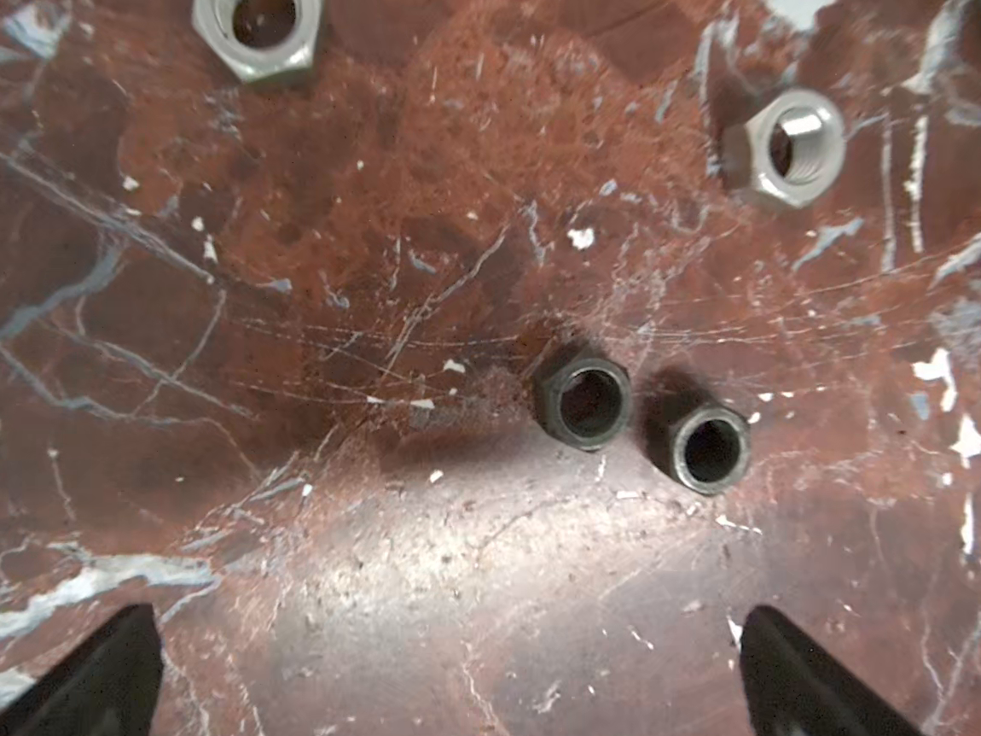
Is it untrue that the black nut @ (581, 387) is not right of the smaller silver nut @ (786, 148)?
Options: no | yes
no
Panning a tight window horizontally from the smaller silver nut @ (786, 148) toward the black nut @ (581, 387): is that a pan to the left or right?
Options: right | left
left
